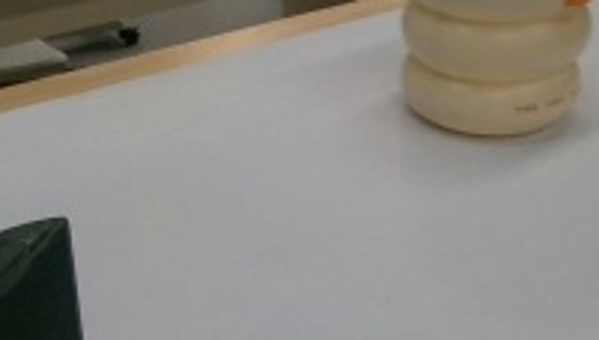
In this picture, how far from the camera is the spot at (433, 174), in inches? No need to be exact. approx. 13 inches
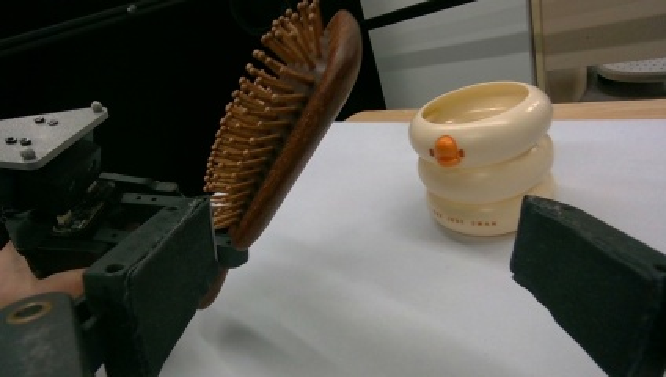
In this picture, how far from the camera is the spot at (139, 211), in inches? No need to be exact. approx. 9 inches
